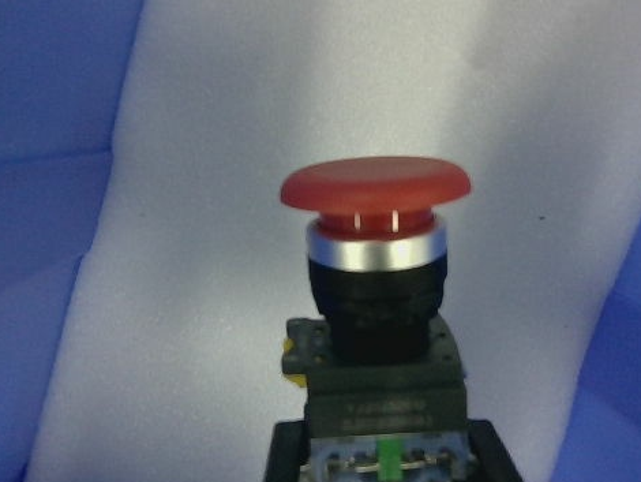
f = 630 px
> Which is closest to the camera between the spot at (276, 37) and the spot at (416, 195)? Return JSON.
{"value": "spot at (416, 195)"}
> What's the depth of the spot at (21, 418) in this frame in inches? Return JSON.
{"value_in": 7.6}
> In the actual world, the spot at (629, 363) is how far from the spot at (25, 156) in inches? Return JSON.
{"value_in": 7.2}
